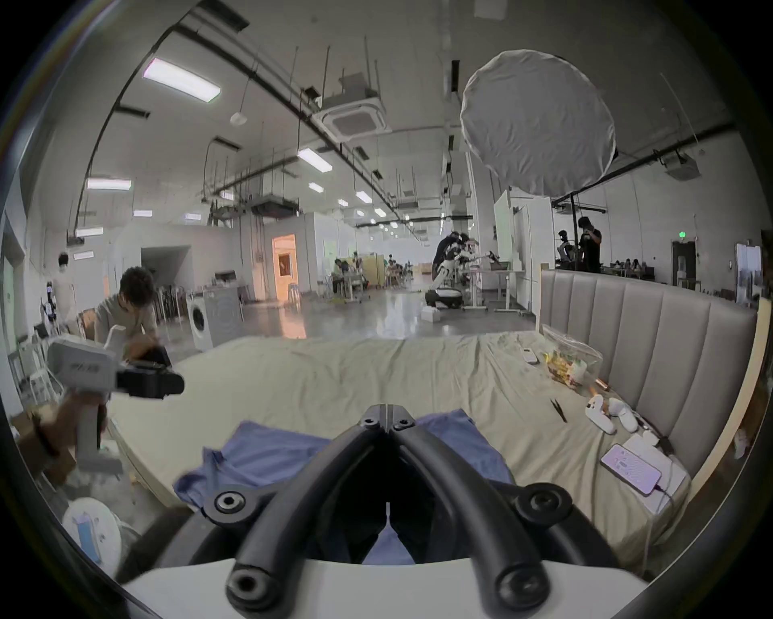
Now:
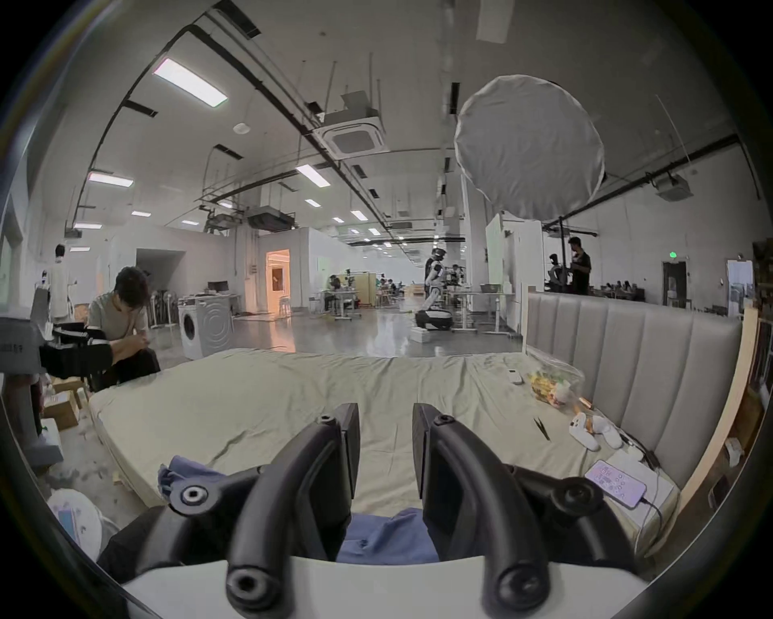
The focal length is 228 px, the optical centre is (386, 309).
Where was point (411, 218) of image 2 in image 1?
[417, 197]
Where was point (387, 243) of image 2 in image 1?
[393, 223]
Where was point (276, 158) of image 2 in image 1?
[276, 146]
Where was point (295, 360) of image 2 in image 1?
[307, 346]
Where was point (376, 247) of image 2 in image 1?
[382, 228]
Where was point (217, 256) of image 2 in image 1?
[222, 247]
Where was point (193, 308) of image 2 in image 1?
[202, 301]
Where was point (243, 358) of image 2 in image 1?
[254, 347]
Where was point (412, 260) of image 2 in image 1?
[419, 240]
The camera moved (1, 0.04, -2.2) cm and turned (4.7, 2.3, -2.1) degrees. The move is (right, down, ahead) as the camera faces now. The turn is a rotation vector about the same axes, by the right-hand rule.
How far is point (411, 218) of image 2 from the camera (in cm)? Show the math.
In image 1: (417, 197)
Lens distortion: too large to triangulate
Depth by eye ≈ 792.3 cm
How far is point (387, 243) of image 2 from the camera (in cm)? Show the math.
In image 1: (393, 223)
Lens distortion: small
With the camera's turn undone = (393, 223) rotated by (-4.7, -2.3, 2.1) degrees = (387, 244)
Parallax in y = 244 − 243 = 1 px, too small to triangulate
Depth by eye ≈ 785.9 cm
